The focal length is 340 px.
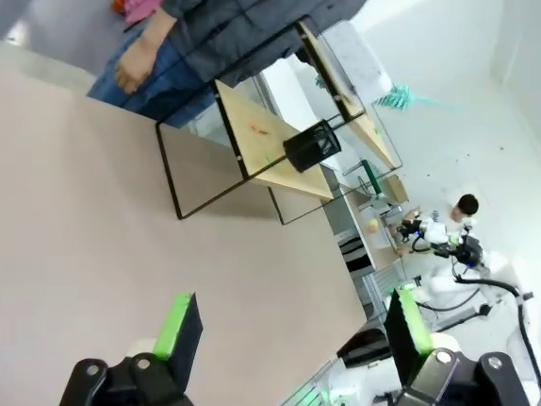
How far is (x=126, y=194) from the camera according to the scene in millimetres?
536

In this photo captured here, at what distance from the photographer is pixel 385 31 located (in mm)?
1839

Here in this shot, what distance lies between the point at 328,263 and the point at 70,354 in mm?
947

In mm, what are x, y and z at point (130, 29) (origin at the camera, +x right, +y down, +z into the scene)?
(-878, -1083, 1825)

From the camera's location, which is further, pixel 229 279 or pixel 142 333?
pixel 229 279

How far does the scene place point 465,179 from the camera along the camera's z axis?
249.6cm

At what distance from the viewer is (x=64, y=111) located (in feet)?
1.59

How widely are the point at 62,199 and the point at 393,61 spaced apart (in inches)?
88.62

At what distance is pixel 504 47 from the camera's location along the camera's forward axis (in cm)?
210.8

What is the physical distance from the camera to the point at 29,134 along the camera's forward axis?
0.41 m

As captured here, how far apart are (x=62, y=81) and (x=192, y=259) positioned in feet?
3.81

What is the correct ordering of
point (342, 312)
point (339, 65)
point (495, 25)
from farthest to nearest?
point (495, 25)
point (342, 312)
point (339, 65)

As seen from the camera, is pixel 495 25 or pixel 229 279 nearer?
pixel 229 279

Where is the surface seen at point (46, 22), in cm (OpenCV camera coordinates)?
(-109.7, -88.7, 124.7)

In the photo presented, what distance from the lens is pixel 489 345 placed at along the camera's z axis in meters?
2.25

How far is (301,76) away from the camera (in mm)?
1908

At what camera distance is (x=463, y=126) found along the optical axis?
2.58 metres

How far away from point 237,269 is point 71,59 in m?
1.35

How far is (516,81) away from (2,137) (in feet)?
10.30

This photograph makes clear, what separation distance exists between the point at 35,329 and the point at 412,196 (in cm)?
283.5

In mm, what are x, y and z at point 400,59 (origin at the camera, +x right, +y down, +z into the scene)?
(885, -998, 2094)

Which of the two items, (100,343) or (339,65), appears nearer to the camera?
(100,343)

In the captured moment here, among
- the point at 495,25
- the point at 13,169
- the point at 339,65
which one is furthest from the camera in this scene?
the point at 495,25
